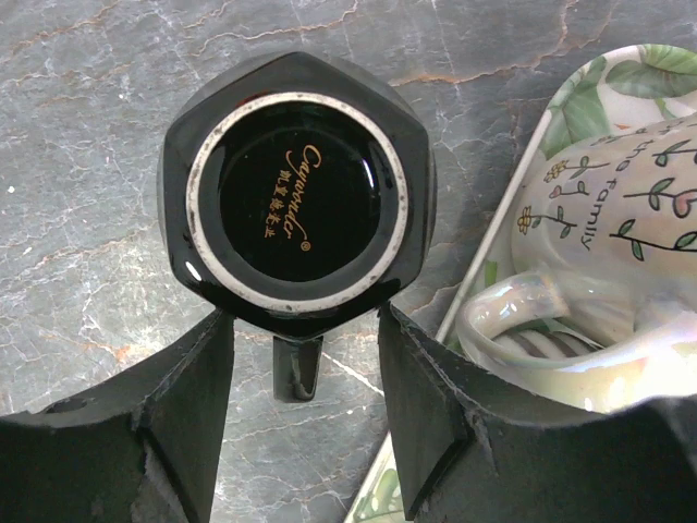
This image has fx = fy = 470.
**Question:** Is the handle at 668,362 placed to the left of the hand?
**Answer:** No

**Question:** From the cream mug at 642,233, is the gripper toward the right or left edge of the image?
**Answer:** Left

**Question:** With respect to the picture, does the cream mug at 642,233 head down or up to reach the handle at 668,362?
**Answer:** Down

